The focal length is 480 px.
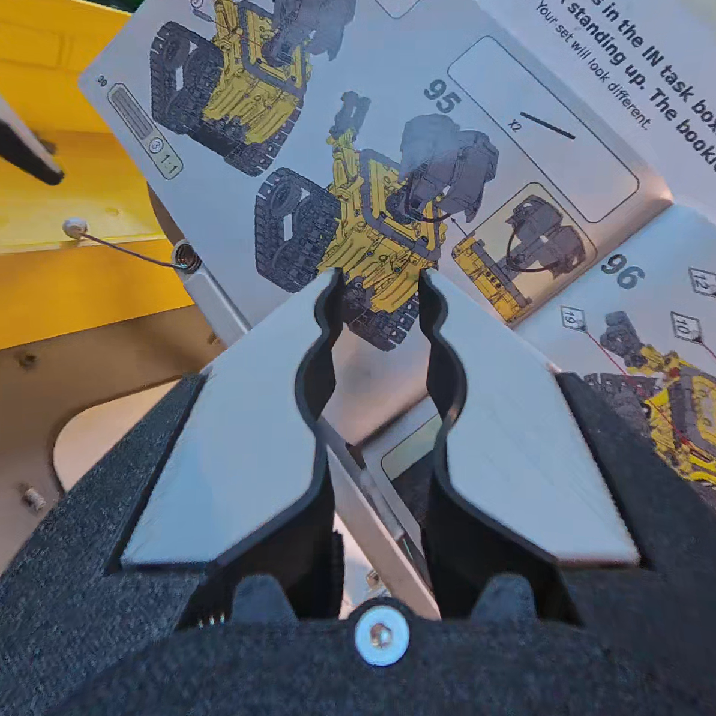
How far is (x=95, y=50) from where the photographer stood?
1.179 ft

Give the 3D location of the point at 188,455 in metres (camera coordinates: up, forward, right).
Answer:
(-0.015, 0.080, -0.026)

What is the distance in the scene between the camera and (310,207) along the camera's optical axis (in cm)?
16.1

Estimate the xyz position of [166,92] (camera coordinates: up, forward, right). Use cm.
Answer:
(10.0, 17.8, -7.0)

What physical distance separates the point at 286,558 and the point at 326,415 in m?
0.090

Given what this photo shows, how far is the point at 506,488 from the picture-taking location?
72mm

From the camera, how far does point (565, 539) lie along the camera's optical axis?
6.6 centimetres

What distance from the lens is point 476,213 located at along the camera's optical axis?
14.4cm

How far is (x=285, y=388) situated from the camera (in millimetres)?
92

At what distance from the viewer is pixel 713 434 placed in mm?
130

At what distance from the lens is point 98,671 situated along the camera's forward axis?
5.6 centimetres

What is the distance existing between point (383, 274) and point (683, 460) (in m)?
0.102

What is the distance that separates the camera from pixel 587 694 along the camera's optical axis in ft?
0.160

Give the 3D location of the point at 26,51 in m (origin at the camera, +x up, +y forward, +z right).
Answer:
(0.214, 0.334, -0.227)
